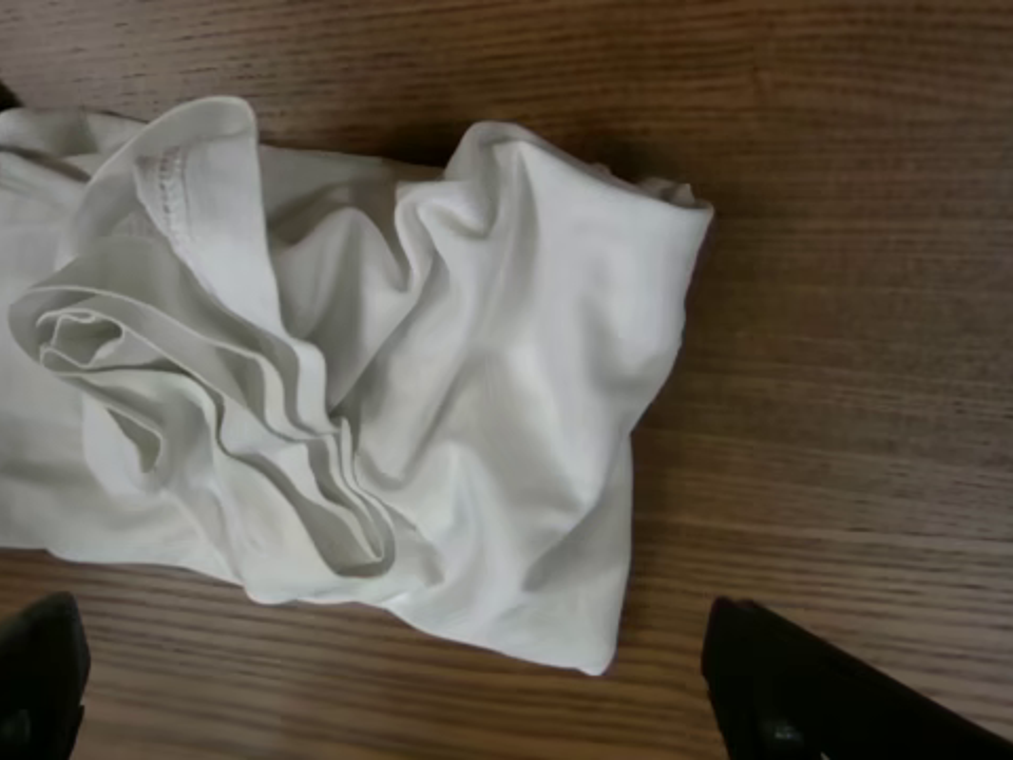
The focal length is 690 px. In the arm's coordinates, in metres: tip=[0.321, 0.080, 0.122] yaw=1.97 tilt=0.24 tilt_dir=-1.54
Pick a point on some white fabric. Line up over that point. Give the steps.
White fabric: pixel (311, 408)
Spot straight below the gripper: (489, 393)
Offset right in the image ≈ -0.046 m
Offset up in the image ≈ -0.004 m
Image right, in the arm's axes = (cos(yaw), sin(yaw)) = (cos(1.97), sin(1.97)) = (-0.389, 0.921)
Image up, in the arm's axes = (-sin(yaw), cos(yaw)) = (-0.921, -0.389)
Move = offset right × image right + offset up × image up = -0.046 × (-0.389, 0.921) + (-0.004) × (-0.921, -0.389) = (0.022, -0.041) m
Goal = tip + move = (0.321, 0.080) + (0.022, -0.041) = (0.343, 0.039) m
Distance to move = √(0.022² + (-0.041)²) = 0.047 m
Lined up to begin with (within 0.02 m)? 0.047 ≥ 0.02, so no
